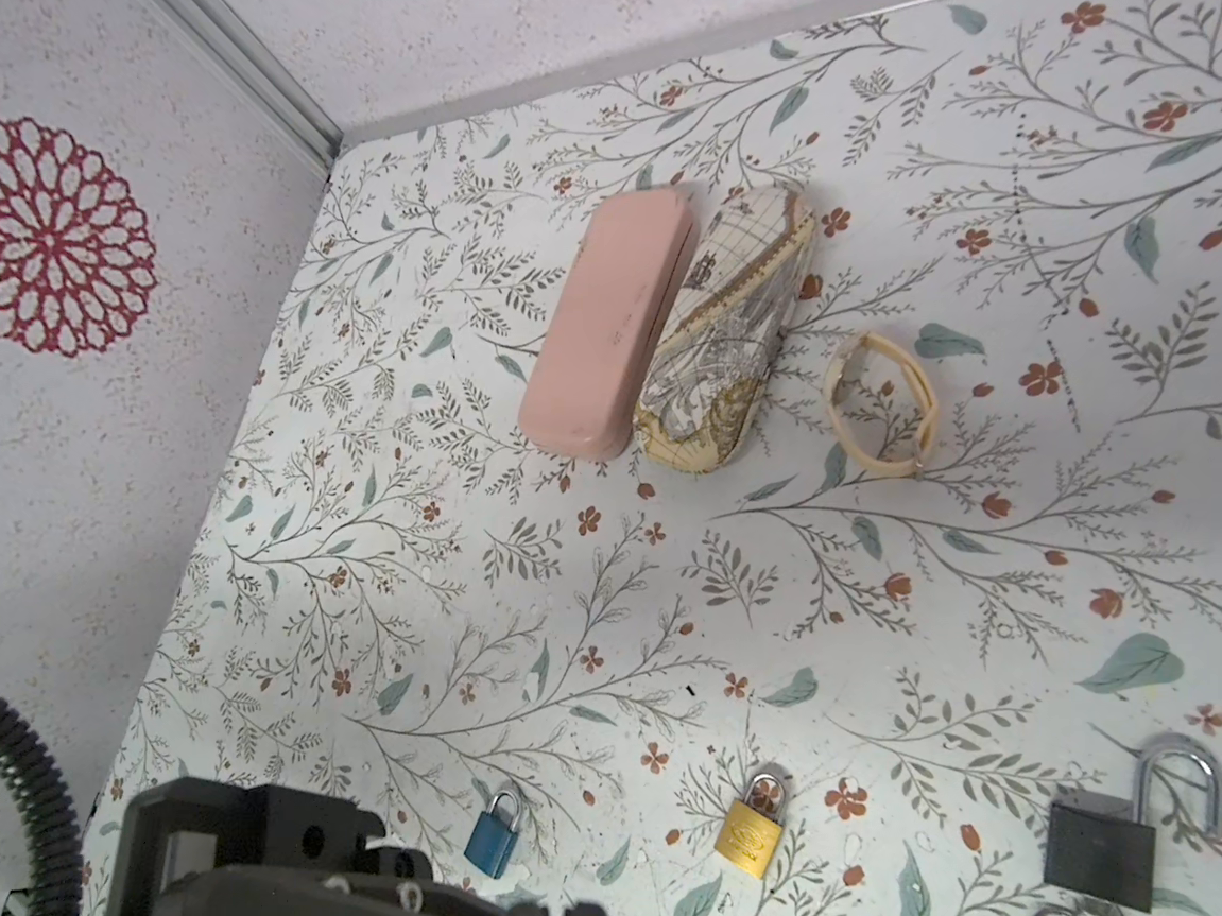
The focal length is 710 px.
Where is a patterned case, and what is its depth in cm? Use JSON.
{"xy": [732, 327], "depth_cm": 37.9}
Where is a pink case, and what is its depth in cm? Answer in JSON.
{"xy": [612, 322], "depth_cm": 42.7}
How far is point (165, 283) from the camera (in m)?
0.665
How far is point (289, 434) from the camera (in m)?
0.615
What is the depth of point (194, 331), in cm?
69.3
